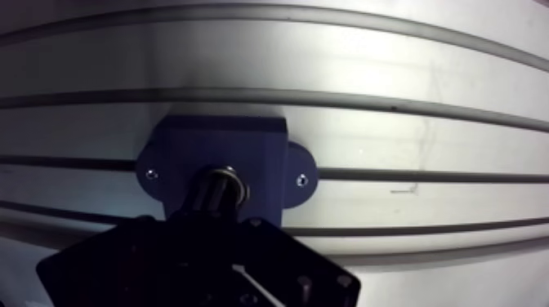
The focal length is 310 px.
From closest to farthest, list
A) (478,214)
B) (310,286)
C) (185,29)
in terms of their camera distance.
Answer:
(310,286), (185,29), (478,214)

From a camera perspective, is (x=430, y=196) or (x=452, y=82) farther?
(x=430, y=196)

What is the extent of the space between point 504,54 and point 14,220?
1.466 feet

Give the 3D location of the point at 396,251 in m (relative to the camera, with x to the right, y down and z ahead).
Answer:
(0.104, 0.074, 0.239)

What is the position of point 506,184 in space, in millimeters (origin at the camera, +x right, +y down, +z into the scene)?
(201, 20, 212)

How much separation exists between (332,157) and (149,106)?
121 mm

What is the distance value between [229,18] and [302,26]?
4.2cm

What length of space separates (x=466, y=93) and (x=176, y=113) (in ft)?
0.623

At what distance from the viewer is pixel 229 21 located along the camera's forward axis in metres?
0.161

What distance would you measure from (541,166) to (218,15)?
0.290 m

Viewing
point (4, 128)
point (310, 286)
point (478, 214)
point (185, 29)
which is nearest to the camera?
point (310, 286)

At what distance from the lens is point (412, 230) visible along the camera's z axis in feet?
0.760

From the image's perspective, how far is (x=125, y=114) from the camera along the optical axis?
0.609ft

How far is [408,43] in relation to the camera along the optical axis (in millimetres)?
166

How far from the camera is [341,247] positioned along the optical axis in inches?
9.29

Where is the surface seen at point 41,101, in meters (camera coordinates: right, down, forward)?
(-0.170, -0.045, 0.182)

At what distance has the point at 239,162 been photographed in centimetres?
17.4

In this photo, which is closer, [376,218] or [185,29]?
[185,29]

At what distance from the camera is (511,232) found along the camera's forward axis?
0.238 meters

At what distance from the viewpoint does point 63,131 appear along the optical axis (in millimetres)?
189

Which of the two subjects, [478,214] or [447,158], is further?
[478,214]

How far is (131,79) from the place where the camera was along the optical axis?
175mm

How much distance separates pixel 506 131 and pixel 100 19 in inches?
11.64
